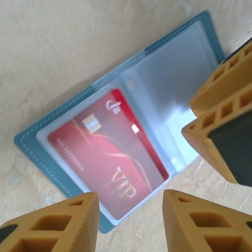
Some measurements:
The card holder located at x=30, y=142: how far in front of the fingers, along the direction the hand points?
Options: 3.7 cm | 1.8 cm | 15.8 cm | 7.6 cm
3.7 cm
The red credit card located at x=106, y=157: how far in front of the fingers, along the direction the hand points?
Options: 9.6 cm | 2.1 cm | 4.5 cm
4.5 cm
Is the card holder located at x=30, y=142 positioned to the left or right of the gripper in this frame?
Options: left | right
left
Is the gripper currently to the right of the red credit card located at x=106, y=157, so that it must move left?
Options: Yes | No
Yes
